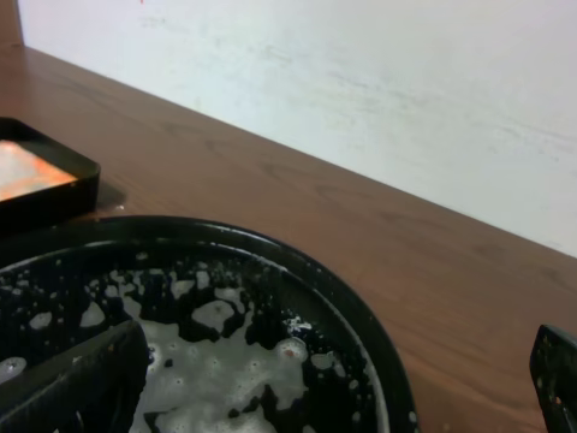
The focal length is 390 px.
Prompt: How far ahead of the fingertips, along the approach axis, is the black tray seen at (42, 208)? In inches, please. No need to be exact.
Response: about 10 inches

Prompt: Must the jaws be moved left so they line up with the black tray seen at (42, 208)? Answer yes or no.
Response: yes

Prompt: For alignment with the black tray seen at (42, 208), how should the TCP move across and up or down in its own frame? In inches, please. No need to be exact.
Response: left 11 inches, then down 3 inches

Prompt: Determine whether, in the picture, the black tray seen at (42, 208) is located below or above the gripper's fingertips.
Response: above

